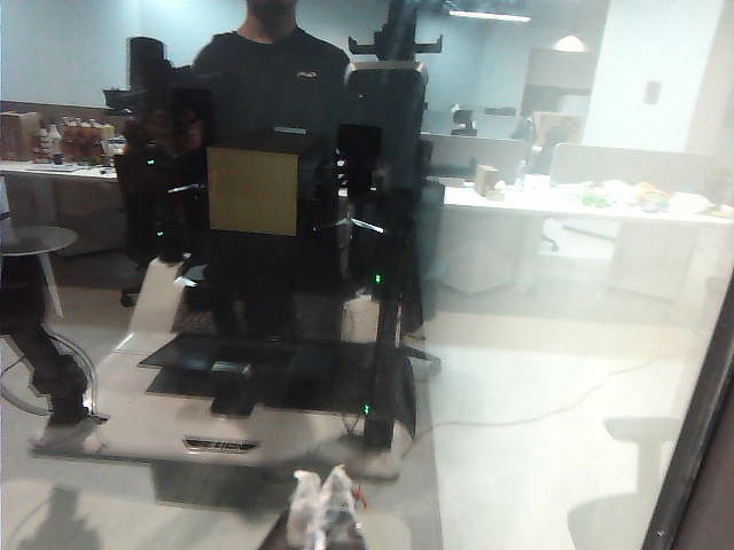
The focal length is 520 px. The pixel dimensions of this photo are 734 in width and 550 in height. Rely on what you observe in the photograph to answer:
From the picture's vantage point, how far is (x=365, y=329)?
4.598 feet

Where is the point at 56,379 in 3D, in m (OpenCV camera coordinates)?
(-0.590, 0.199, 0.976)

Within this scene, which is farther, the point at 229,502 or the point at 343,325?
the point at 343,325

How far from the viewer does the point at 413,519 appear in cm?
89.6

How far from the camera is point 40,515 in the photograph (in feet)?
2.803

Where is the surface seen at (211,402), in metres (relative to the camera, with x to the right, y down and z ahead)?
(-0.349, 0.279, 1.125)

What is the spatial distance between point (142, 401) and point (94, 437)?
0.121m

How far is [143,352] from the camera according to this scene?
1.285 m

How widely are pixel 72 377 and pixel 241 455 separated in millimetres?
355

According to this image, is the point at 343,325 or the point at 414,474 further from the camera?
the point at 343,325

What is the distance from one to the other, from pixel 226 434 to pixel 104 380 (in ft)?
1.135

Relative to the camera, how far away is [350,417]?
1.118m

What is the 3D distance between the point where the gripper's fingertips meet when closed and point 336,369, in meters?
1.159

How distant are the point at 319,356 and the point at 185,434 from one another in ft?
1.143

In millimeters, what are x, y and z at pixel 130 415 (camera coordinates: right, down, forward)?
(-496, 290, 1069)

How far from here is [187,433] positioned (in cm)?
102.9

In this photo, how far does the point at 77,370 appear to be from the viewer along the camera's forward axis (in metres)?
1.010

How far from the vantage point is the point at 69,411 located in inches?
40.62

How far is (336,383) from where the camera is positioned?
3.898ft

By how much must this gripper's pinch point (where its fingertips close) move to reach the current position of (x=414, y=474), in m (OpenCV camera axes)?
(0.086, 0.344, 0.891)

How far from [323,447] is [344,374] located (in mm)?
226

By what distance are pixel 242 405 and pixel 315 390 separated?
162mm
